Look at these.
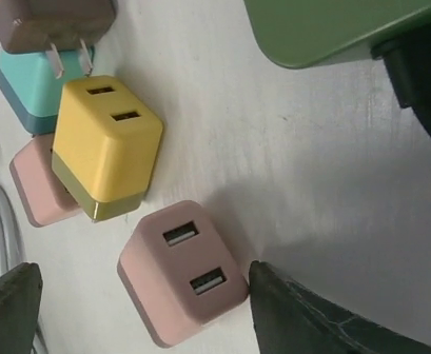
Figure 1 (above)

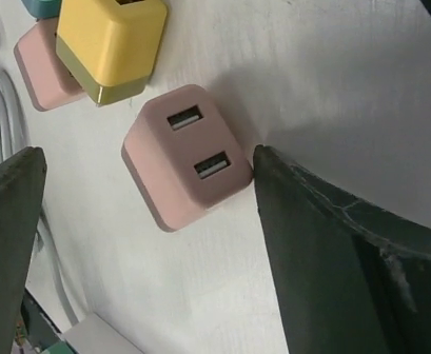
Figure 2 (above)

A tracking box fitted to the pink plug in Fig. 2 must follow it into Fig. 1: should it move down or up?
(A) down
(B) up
A

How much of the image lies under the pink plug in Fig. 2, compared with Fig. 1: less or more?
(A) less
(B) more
B

